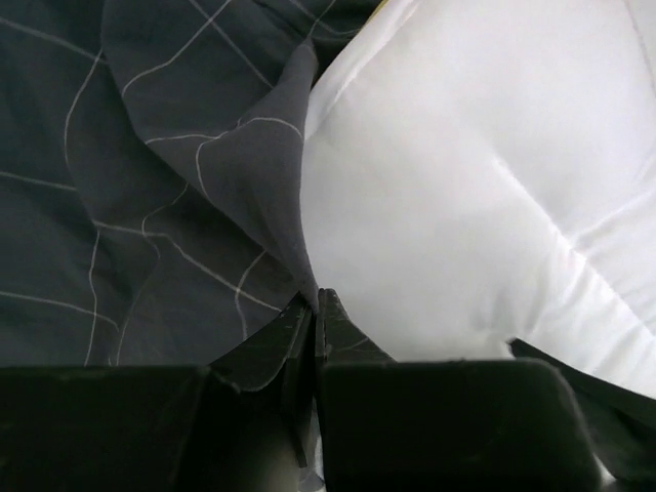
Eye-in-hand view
pixel column 362, row 110 camera range: 0.237 meters
distance between the pillowcase @ column 206, row 185 and pixel column 244, row 157: 0.023 meters
3D dist pixel column 362, row 110 to pixel column 459, row 110: 0.062 meters
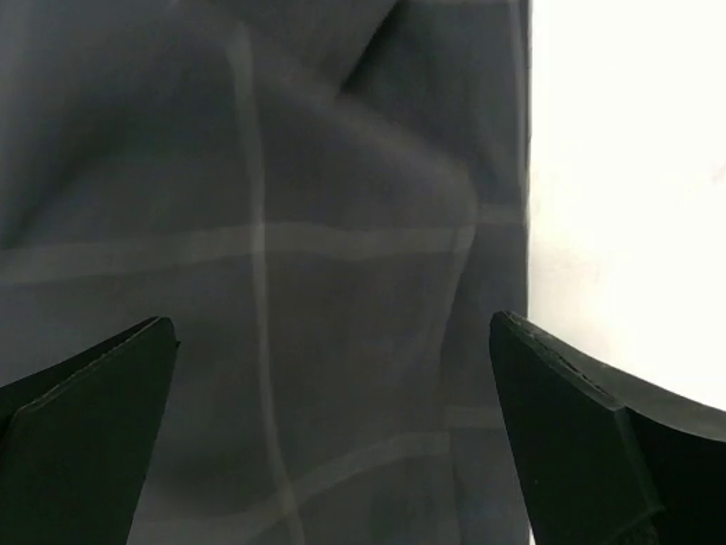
the cloth @ column 251, row 195 camera range: 0.182 meters
distance between the cloth @ column 251, row 195 and pixel column 103, row 312: 0.061 meters
3D dist pixel column 110, row 344 to pixel column 110, row 298: 0.063 meters
